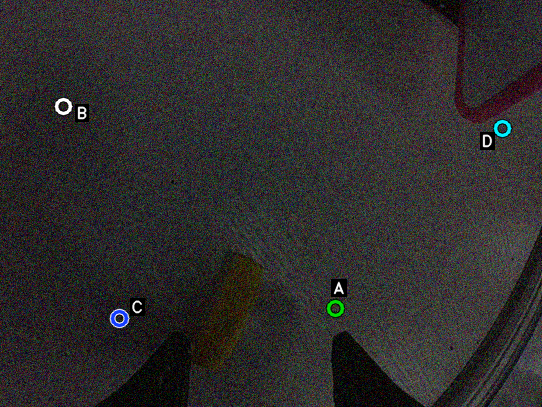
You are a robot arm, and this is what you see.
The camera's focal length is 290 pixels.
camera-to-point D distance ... 16.5 centimetres
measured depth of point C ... 8.8 centimetres
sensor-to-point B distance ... 7.9 centimetres
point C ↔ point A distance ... 8.8 centimetres
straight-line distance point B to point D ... 26.9 centimetres
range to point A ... 11.7 centimetres
